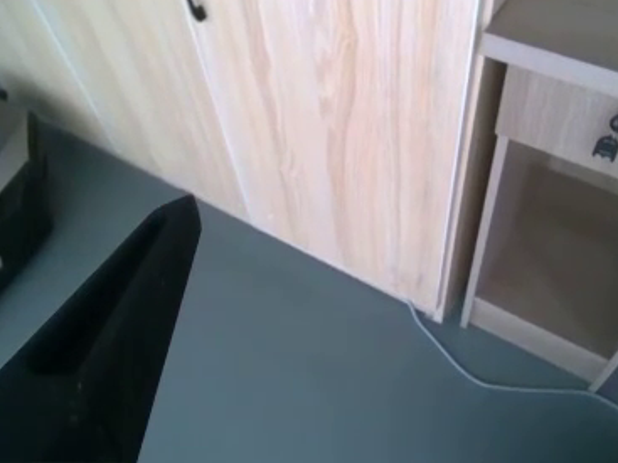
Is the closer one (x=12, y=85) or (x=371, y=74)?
(x=371, y=74)

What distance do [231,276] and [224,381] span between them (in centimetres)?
24.3

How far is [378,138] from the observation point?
0.796m

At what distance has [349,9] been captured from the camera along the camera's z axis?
2.168 feet

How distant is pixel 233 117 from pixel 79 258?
23.39 inches

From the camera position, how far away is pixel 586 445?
0.973m

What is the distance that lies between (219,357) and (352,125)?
0.584m

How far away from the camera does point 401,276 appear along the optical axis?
1.034m

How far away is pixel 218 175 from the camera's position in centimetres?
115.2

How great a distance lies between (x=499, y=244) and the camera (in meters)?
1.014

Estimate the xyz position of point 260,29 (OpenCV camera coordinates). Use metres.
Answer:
(-0.065, -0.276, 0.772)

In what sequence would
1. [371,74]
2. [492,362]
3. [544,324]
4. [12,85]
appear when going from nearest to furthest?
[371,74] → [544,324] → [492,362] → [12,85]

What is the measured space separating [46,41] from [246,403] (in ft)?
2.684

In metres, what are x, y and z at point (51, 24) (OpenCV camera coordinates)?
(-0.480, -0.389, 1.093)

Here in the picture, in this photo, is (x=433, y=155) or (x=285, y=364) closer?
(x=433, y=155)

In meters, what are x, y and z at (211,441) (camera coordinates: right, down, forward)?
(-0.177, 0.388, 1.044)

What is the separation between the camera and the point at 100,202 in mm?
1422

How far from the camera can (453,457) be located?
38.79 inches

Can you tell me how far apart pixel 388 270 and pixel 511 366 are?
0.320 meters

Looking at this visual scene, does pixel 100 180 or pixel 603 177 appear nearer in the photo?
pixel 603 177

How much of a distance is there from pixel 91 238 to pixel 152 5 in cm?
66.3

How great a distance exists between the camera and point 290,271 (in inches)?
49.35

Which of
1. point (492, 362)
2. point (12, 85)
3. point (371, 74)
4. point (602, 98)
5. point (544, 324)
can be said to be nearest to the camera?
point (602, 98)
